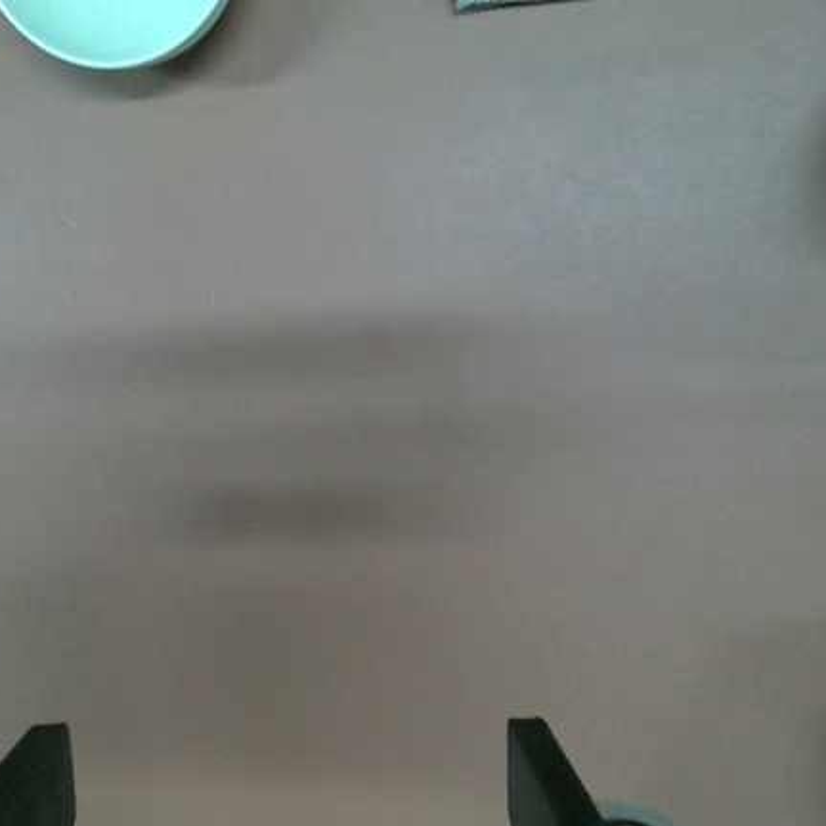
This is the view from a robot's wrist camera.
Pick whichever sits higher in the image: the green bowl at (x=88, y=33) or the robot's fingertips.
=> the green bowl at (x=88, y=33)
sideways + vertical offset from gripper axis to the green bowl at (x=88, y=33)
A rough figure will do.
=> left 5 in, up 10 in
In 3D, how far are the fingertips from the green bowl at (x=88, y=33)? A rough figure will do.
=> roughly 15 in
